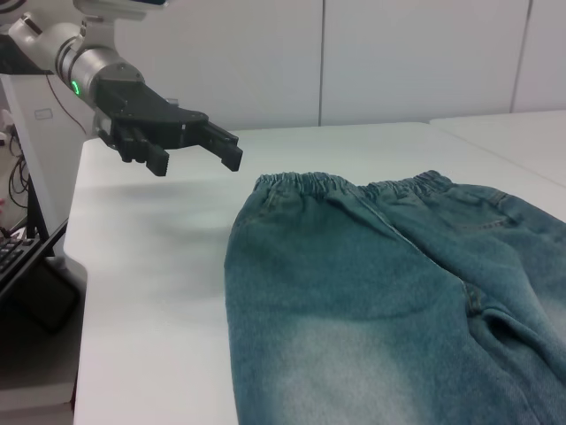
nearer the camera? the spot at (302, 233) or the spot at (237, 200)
That's the spot at (302, 233).
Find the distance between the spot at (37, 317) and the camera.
I'd say 706 mm.
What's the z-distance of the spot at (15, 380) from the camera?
I'd estimate 632 mm.
